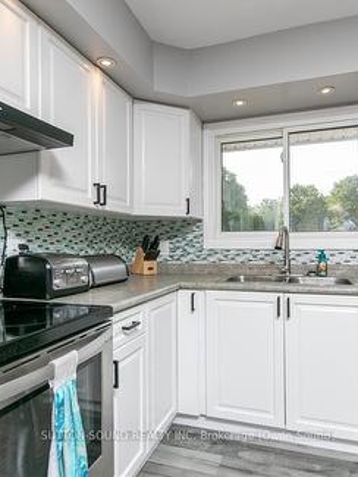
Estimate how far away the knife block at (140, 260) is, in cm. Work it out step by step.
Edges: (139, 247), (139, 275)
True size ~ 21.3 cm
Size in the image = 275 - 247 = 28 px
Focal length ~ 350 px
Depth = focal length * true size / size in the image = 350 * 21.3 / 28 = 266.2 cm
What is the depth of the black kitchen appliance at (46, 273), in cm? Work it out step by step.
Edges: (1, 276), (91, 278)
True size ~ 39.7 cm
Size in the image = sqrt((91 - 1)**2 + (278 - 276)**2) = 90 px
Depth = focal length * true size / size in the image = 350 * 39.7 / 90 = 154.4 cm
